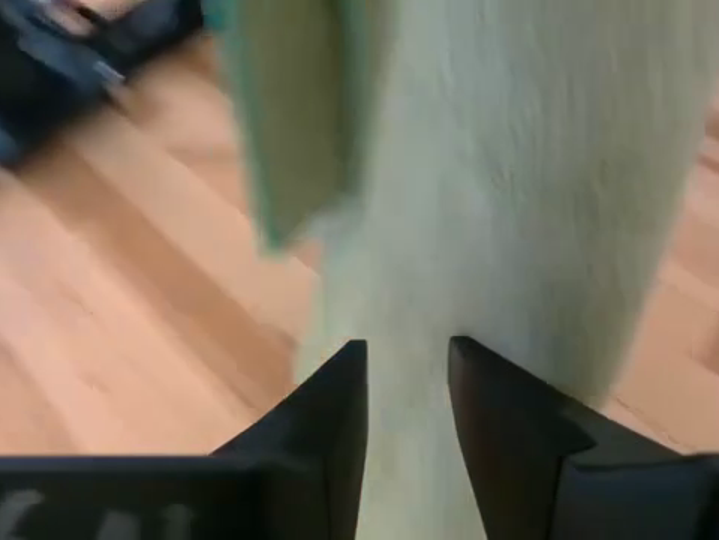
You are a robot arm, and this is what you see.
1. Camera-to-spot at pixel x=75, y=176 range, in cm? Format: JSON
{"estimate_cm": 36.1}
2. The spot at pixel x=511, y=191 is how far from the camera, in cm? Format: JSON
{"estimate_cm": 9.7}
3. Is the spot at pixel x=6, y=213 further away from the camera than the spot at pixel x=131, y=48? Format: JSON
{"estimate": false}
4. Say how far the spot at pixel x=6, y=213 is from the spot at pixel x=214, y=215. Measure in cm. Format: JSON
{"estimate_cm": 16.0}
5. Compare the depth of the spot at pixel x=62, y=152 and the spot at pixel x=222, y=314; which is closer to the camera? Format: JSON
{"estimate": "spot at pixel x=222, y=314"}
